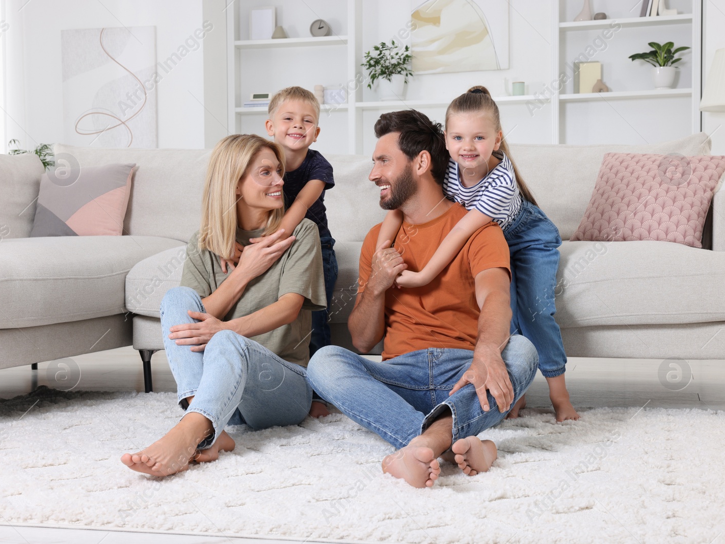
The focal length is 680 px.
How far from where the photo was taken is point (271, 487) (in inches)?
46.4

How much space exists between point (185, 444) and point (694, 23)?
3.96 metres

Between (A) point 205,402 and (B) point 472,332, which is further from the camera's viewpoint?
(B) point 472,332

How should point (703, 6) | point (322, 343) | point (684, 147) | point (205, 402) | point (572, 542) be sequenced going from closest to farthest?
point (572, 542), point (205, 402), point (322, 343), point (684, 147), point (703, 6)

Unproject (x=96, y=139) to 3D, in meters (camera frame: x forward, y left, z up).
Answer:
(4.52, 1.77, 0.88)

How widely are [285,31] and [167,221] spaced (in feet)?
8.62

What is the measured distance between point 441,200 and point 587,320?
50cm

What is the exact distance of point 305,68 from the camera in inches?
188

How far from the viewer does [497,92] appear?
4444mm

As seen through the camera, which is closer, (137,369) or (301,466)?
(301,466)

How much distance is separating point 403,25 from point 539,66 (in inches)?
37.3

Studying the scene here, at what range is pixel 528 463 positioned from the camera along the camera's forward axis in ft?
4.22

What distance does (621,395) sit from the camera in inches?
82.1

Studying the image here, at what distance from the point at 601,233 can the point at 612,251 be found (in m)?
0.41

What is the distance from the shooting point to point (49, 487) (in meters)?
1.19

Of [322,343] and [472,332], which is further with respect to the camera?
[322,343]

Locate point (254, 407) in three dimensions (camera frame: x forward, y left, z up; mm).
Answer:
(1500, 237, -298)

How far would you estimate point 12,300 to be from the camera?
5.35ft

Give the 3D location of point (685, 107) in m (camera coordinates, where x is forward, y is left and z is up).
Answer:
(4.18, -2.00, 1.02)

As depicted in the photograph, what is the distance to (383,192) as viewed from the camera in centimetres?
158

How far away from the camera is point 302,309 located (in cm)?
160

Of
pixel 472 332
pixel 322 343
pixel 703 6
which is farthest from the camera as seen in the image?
pixel 703 6

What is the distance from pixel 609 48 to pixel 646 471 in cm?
370
